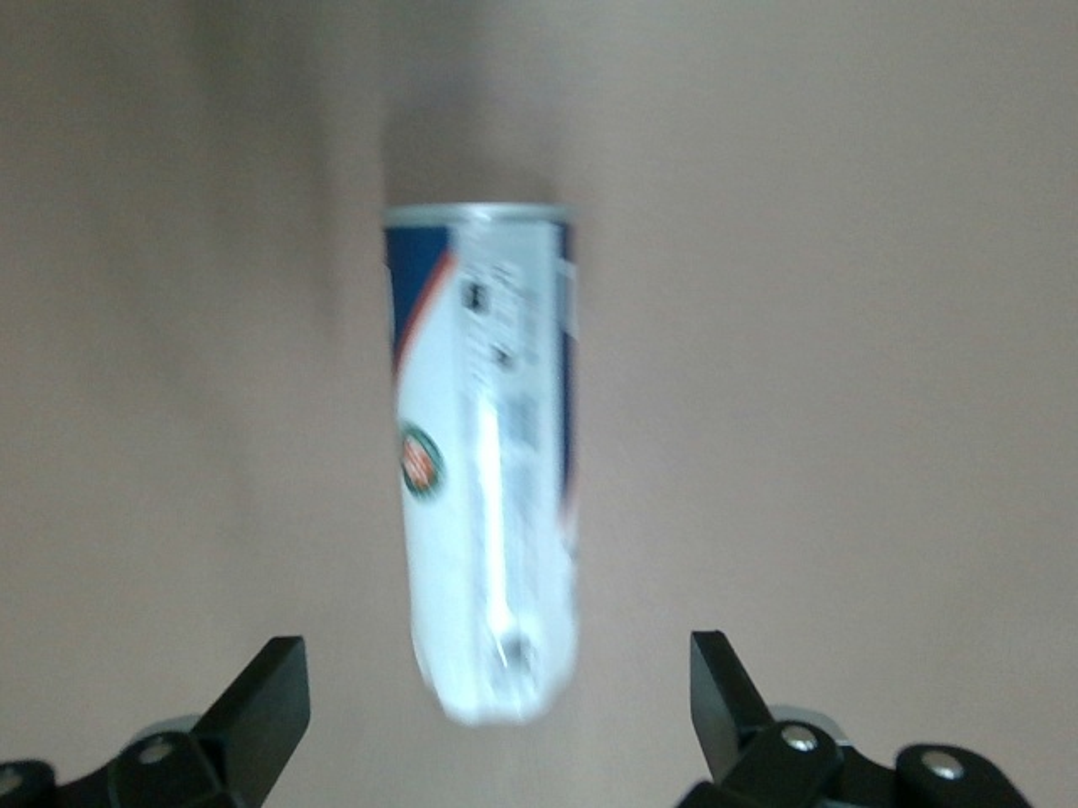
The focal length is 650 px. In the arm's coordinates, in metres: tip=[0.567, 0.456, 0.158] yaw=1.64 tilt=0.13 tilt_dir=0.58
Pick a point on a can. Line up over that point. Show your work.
Can: at (485, 453)
Going straight down, the gripper lands at: (497, 517)
Gap right in the image ≈ -0.004 m
Gap up in the image ≈ 0.025 m
Image right, in the arm's axes = (cos(yaw), sin(yaw)) = (cos(1.64), sin(1.64)) = (-0.069, 0.998)
Image up, in the arm's axes = (-sin(yaw), cos(yaw)) = (-0.998, -0.069)
Move = gap right × image right + gap up × image up = -0.004 × (-0.069, 0.998) + 0.025 × (-0.998, -0.069) = (-0.025, -0.006) m
New position = tip + move = (0.567, 0.456) + (-0.025, -0.006) = (0.542, 0.450) m
Length of the move = √((-0.025)² + (-0.006)²) = 0.026 m
Lined up already (within 0.02 m)? 0.026 ≥ 0.02, so no
